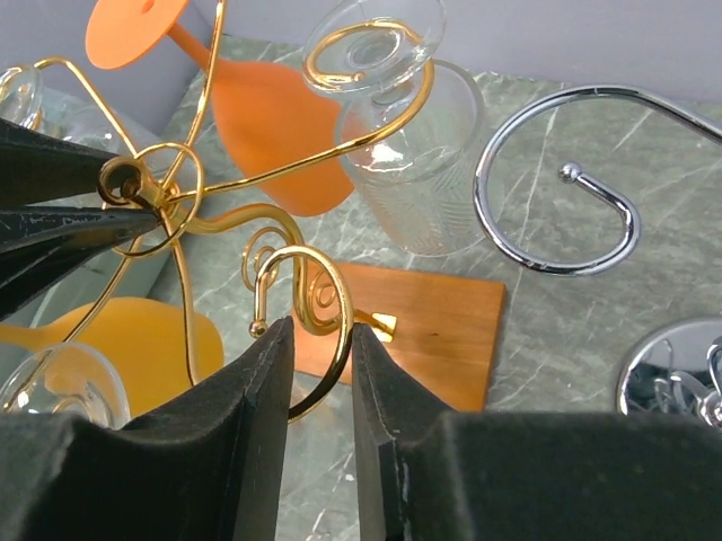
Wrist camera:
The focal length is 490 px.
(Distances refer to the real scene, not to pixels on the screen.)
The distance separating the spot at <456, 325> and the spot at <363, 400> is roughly 37.3cm.
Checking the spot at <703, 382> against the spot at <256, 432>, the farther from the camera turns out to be the spot at <703, 382>.
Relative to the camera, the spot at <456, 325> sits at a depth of 45.1cm.
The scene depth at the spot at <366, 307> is 49.3cm.
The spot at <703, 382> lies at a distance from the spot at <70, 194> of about 42.7cm.
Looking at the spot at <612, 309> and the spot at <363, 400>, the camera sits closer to the spot at <363, 400>.
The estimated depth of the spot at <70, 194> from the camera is 19.8cm.
